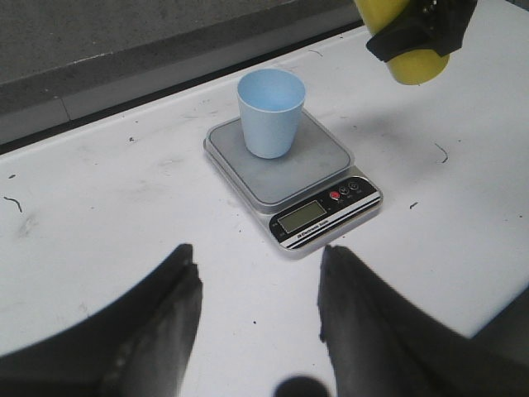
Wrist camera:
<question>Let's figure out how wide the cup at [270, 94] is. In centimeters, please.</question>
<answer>The cup at [270, 94]: about 6.4 centimeters.</answer>
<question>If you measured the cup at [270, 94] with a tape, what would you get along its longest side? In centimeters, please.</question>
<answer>around 10.1 centimeters</answer>
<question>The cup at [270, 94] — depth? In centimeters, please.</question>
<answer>Looks like 46.4 centimeters.</answer>
